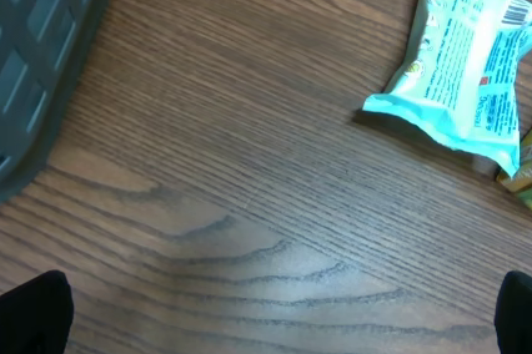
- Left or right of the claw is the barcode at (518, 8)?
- right
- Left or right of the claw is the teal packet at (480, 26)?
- right
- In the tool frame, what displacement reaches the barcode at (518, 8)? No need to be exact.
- right by 14 centimetres, up by 4 centimetres and forward by 18 centimetres
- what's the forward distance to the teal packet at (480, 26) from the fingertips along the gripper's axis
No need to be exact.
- about 17 centimetres
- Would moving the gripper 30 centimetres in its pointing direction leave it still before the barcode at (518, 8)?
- no
